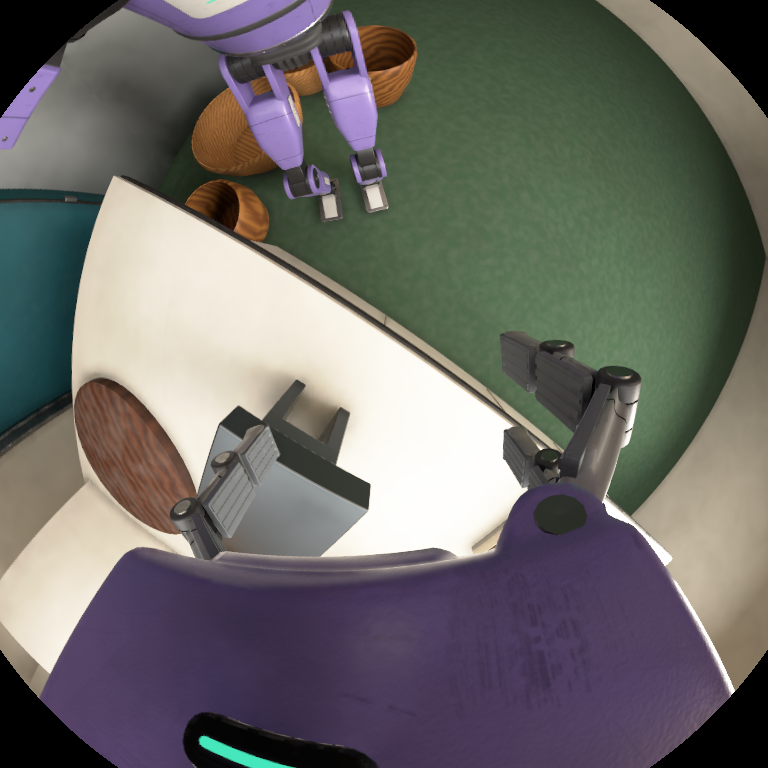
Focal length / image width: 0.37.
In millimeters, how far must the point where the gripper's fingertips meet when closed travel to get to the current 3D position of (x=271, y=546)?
191

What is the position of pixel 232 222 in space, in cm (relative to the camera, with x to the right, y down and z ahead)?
(-74.3, -79.2, 108.3)

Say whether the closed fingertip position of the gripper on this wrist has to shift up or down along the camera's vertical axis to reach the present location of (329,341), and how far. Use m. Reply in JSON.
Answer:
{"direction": "up", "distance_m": 0.077}

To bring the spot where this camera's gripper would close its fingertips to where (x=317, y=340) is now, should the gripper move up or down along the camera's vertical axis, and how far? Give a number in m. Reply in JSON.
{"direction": "up", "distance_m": 0.079}

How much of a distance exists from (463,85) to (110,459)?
2022 millimetres

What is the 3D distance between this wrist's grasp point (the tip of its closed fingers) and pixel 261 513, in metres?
0.151

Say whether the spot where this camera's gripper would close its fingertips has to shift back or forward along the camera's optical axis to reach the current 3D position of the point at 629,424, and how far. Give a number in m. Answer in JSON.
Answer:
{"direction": "back", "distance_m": 0.087}

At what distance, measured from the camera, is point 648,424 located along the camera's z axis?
4.786ft

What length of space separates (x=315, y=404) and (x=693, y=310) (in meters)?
2.584

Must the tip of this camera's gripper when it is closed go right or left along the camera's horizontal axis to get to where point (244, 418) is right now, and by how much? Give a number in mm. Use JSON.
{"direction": "left", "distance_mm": 108}

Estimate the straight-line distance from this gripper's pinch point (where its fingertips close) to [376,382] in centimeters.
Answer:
24.0

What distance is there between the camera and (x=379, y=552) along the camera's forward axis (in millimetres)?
523

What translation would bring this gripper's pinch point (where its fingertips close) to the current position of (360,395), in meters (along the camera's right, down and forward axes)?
(-0.033, -0.005, 0.246)

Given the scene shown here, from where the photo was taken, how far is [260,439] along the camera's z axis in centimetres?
13.5

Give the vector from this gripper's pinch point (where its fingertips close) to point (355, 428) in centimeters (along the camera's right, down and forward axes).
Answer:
(-4.2, 4.5, 26.6)

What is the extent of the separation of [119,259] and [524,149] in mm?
1615

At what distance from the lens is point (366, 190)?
1011 mm

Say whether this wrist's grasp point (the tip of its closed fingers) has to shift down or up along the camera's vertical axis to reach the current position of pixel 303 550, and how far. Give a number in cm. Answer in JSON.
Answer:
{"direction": "down", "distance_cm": 13.5}

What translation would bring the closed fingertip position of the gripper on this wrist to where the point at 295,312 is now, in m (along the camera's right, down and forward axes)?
(-0.117, -0.115, 0.206)

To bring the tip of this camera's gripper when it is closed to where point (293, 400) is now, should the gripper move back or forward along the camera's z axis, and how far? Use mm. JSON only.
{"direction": "forward", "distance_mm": 190}
